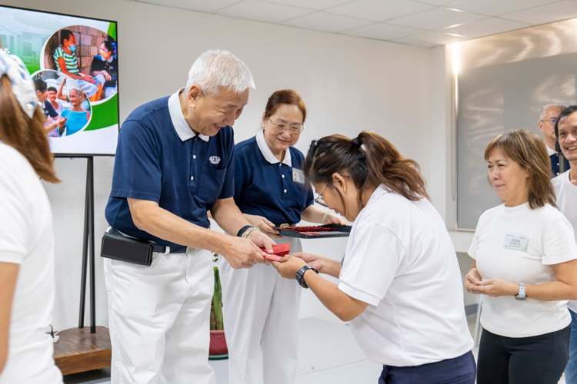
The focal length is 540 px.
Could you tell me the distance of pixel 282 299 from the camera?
259 cm

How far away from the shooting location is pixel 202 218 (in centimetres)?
199

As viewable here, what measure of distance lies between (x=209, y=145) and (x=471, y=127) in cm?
445

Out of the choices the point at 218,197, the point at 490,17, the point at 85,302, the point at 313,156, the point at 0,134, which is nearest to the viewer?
the point at 0,134

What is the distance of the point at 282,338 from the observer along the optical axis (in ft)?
8.54

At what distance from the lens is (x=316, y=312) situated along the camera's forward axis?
5078mm

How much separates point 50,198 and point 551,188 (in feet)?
10.4

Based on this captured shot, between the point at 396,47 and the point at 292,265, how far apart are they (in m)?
4.50

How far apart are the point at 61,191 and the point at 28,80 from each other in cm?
307

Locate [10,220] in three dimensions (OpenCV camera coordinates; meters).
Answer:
(-0.43, 0.04, 0.83)

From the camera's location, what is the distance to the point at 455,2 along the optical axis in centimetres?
426

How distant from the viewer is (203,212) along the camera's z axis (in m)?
2.00

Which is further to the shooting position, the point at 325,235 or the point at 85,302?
the point at 85,302

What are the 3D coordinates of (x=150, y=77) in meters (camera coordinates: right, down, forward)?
(-1.06, -0.87, 4.11)

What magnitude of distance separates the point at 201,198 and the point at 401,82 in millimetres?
4257

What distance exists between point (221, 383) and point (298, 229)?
139cm

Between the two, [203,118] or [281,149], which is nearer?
[203,118]

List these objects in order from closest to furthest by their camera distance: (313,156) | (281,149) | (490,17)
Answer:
(313,156) → (281,149) → (490,17)

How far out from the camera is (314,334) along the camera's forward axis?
448 cm

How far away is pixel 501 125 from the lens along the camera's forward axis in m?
5.55

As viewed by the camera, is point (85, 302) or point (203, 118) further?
point (85, 302)

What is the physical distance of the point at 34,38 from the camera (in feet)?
10.6

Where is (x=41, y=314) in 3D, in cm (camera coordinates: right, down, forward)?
(-42, 21, 92)
